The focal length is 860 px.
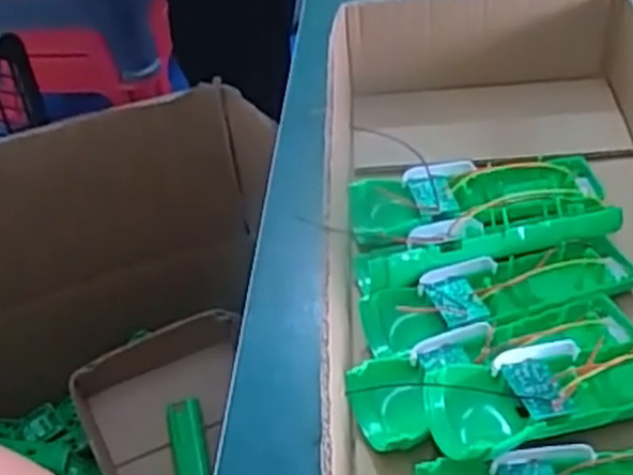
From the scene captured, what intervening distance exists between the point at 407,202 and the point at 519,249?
80 millimetres

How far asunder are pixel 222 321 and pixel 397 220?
60.0 cm

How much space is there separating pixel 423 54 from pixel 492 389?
12.97 inches

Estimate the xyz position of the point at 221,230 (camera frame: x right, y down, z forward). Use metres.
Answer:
(-0.115, -0.008, 1.044)

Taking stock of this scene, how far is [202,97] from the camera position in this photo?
37.19 inches

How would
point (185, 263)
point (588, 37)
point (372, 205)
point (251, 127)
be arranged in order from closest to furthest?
1. point (372, 205)
2. point (588, 37)
3. point (251, 127)
4. point (185, 263)

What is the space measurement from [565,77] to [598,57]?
0.093ft

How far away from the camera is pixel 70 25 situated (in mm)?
1835

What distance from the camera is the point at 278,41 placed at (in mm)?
1475

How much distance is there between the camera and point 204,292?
108.3cm

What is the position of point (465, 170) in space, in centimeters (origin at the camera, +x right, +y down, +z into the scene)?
(9.9, -4.4, 56.8)

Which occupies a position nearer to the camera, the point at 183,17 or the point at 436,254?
the point at 436,254

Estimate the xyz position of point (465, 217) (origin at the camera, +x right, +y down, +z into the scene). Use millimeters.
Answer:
(94, -12, 538)

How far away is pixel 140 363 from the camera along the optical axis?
109.7 centimetres

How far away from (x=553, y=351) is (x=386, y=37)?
0.314 metres

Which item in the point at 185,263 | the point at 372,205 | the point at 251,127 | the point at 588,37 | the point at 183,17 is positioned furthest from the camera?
the point at 183,17

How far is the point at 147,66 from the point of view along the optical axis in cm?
186.1

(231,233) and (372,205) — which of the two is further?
(231,233)

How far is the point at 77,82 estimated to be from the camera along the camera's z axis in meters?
1.889

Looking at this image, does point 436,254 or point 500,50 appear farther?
point 500,50

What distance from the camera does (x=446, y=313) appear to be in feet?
1.574

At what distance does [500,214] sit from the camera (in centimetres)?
55.5

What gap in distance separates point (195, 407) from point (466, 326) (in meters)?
0.657
